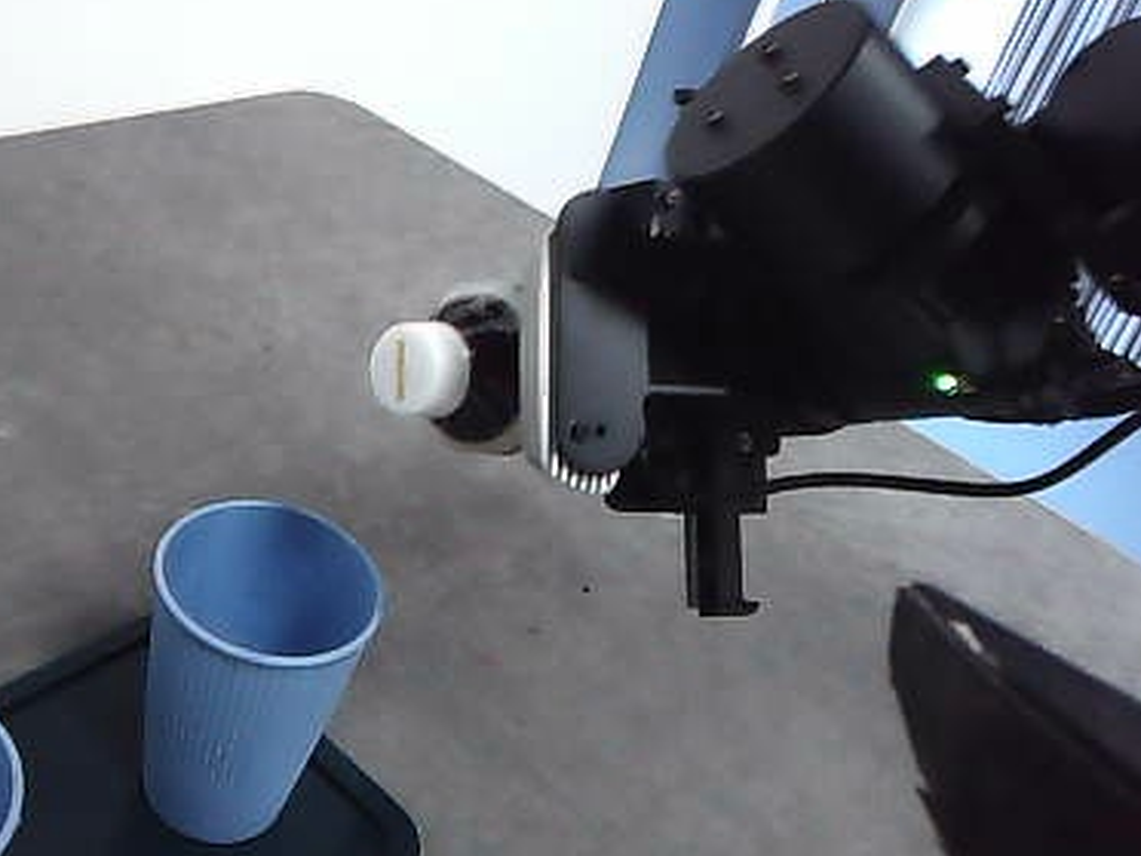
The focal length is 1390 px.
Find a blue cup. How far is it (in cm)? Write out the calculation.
Position in the image: (271, 596)
Endpoints: (251, 835), (273, 505)
Apparent size = √((273 − 251)² + (835 − 505)²) = 331 px
Real size ≈ 12.5 cm
Depth = focal length × real size ÷ apparent size = 1390 × 12.5 ÷ 331 = 52.5 cm
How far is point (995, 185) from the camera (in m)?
0.359
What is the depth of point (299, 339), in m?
0.879
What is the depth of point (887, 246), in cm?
35.7
